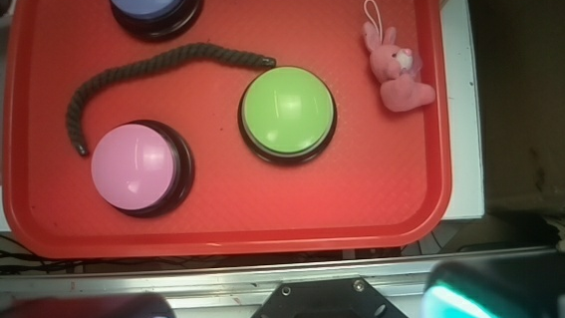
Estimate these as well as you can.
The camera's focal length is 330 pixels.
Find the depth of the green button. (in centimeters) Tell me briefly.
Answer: The green button sits about 28.2 centimetres away.
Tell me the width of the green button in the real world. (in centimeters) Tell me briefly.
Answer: roughly 8.4 centimetres
